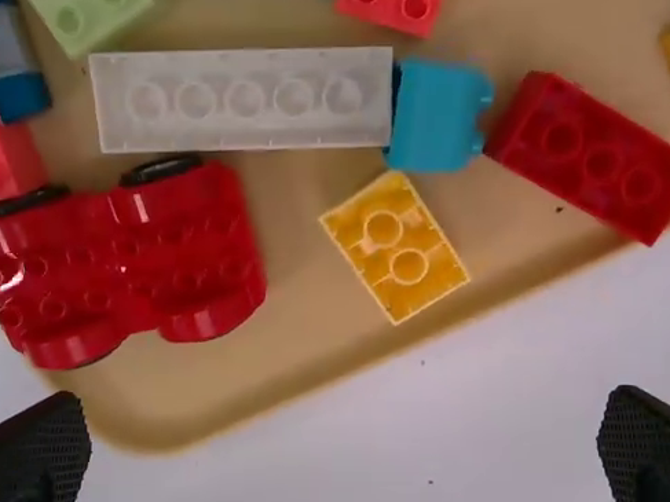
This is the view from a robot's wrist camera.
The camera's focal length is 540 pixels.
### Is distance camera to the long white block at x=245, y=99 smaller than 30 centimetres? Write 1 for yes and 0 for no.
1

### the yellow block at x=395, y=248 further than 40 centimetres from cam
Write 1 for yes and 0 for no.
0

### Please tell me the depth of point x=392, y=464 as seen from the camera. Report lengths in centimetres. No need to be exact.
approx. 24 centimetres

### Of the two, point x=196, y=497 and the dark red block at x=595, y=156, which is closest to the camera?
the dark red block at x=595, y=156

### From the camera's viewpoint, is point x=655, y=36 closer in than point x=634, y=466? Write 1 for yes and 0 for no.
0

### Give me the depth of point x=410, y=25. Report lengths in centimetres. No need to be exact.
approx. 17 centimetres

